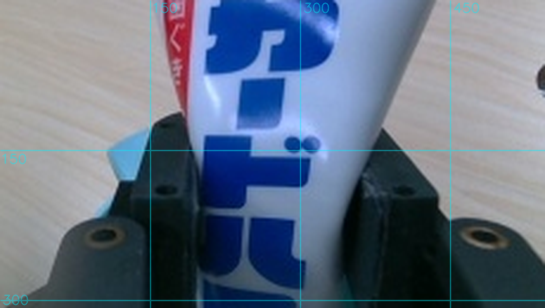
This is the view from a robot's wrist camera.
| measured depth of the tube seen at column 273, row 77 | 8 centimetres |
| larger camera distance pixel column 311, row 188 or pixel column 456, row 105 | pixel column 456, row 105 |
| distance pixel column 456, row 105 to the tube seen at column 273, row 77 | 22 centimetres |
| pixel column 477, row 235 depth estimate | 8 centimetres |
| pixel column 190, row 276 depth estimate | 8 centimetres |
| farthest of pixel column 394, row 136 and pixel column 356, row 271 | pixel column 394, row 136 |
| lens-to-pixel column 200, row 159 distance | 8 centimetres |
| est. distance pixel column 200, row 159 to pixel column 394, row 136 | 19 centimetres |
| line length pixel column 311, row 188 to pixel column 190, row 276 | 2 centimetres |
